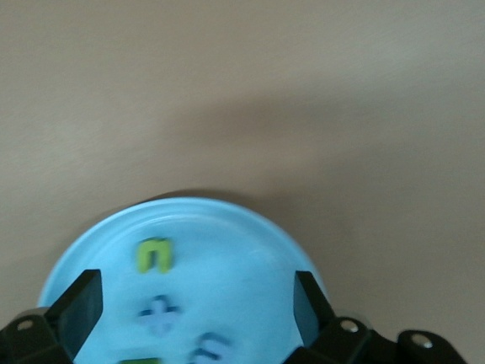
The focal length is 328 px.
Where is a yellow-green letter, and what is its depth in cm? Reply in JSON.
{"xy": [154, 244], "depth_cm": 22.9}
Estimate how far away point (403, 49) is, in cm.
23.7
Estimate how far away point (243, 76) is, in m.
0.23
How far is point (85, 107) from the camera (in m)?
0.23
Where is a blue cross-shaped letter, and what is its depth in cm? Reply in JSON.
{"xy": [161, 315], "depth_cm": 23.8}
